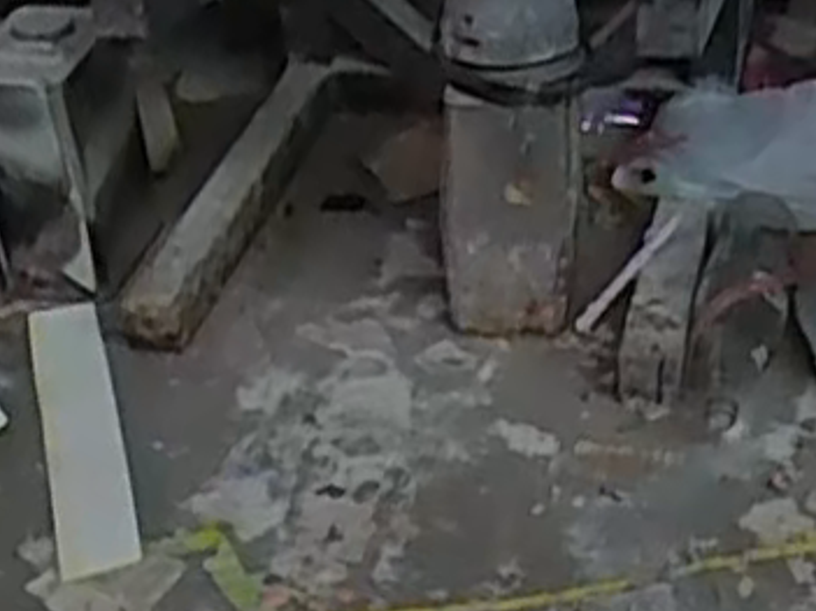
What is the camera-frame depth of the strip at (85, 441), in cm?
122.6
